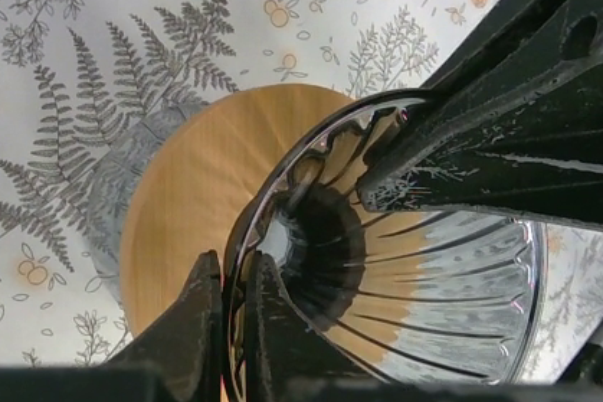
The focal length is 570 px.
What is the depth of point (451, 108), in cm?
14.1
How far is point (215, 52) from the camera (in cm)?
29.0
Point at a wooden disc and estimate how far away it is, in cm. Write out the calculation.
Location: (213, 164)
Edges: (121, 289), (289, 83)
Size in the image = √((289 − 121)² + (289 − 83)²) = 266 px
Physical size ≈ 8.5 cm
Depth = focal length × physical size / size in the image = 570 × 8.5 / 266 = 18.2 cm
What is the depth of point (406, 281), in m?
0.20
